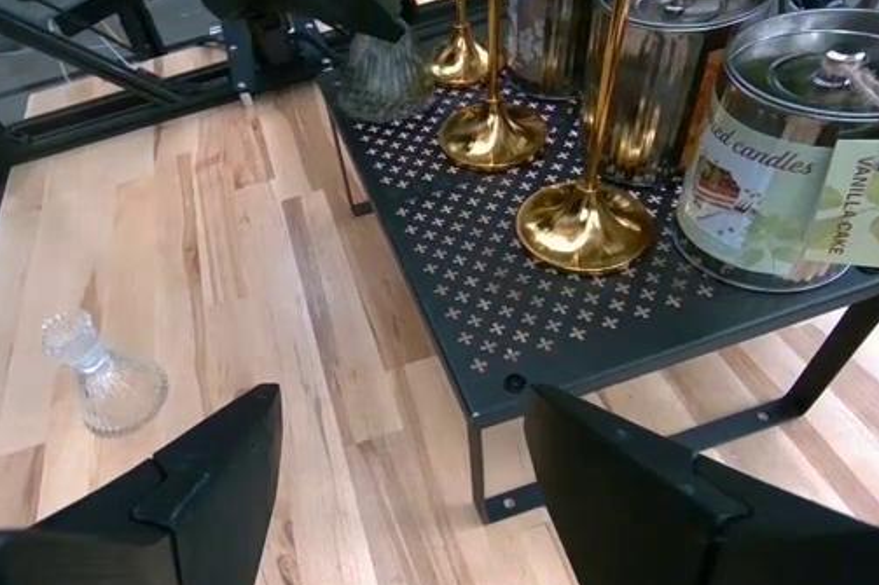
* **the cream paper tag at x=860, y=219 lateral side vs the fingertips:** Right
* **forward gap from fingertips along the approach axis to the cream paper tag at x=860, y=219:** 10.6 cm
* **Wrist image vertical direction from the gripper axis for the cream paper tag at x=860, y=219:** Up
